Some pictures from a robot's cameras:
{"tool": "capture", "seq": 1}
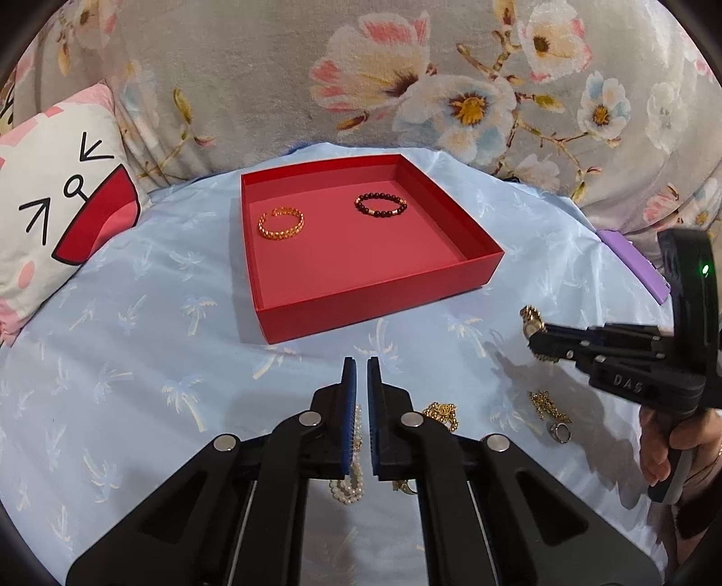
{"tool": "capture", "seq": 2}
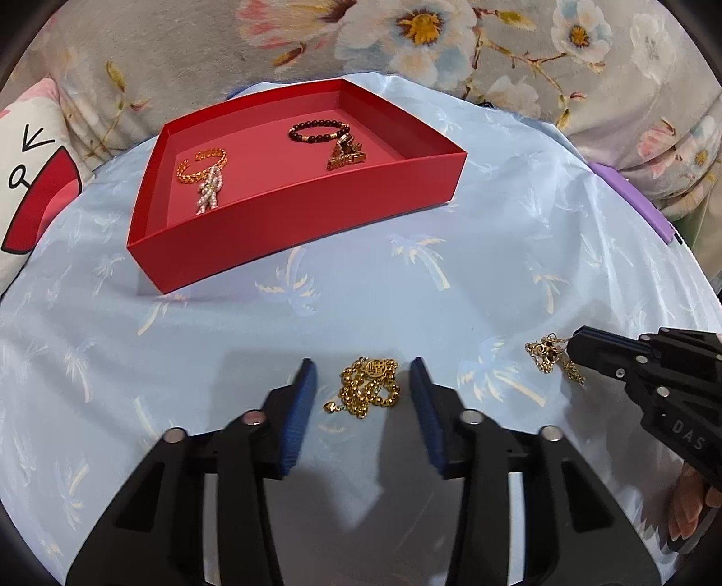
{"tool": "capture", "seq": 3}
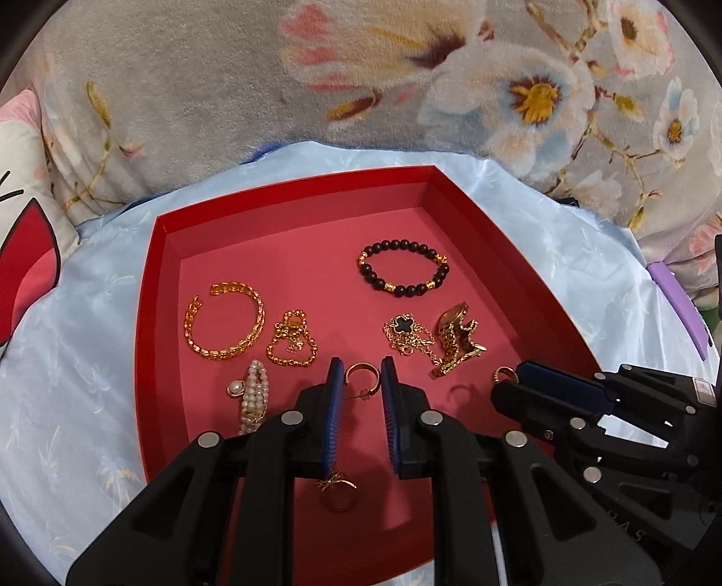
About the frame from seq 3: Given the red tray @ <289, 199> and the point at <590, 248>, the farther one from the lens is the point at <590, 248>.
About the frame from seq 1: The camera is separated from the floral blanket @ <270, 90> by thirteen inches.
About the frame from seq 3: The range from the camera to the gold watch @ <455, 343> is seven inches.
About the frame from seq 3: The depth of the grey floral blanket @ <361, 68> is eight inches.
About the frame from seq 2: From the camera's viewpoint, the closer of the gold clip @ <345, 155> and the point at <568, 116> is the gold clip @ <345, 155>.
